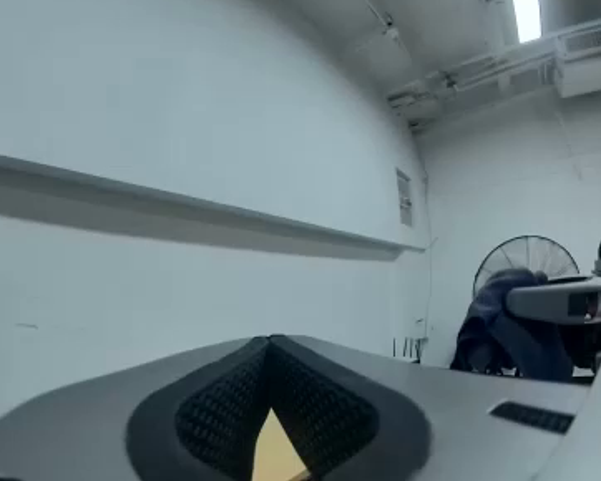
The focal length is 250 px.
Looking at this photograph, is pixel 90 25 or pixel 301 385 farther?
pixel 90 25

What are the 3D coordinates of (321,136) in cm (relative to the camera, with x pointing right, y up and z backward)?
(13.7, 63.0, -145.1)

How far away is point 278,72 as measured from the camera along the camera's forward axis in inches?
47.82

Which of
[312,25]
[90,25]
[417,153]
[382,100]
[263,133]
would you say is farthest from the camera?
[417,153]

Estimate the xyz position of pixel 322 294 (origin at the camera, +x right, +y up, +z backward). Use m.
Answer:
(0.147, -0.349, -1.616)

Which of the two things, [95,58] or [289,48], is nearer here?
[95,58]

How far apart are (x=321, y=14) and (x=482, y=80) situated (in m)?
1.697

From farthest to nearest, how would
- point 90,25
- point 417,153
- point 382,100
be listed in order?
point 417,153, point 382,100, point 90,25

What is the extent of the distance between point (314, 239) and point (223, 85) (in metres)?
1.026

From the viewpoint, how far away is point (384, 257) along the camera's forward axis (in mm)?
2305

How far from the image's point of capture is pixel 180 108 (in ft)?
2.621

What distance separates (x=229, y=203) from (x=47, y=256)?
0.696 m

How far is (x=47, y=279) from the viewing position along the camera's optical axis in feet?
1.907

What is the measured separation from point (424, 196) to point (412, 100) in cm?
112.4

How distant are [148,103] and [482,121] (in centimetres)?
330.5

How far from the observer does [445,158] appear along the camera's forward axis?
9.075ft

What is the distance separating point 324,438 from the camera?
2.94 inches

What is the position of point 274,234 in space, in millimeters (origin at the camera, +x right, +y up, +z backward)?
(-138, 30, -1343)

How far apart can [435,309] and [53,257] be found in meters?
3.176

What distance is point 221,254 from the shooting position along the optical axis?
1098 mm

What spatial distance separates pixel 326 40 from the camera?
1.643m

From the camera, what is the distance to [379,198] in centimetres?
196.2

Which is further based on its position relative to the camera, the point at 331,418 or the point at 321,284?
the point at 321,284
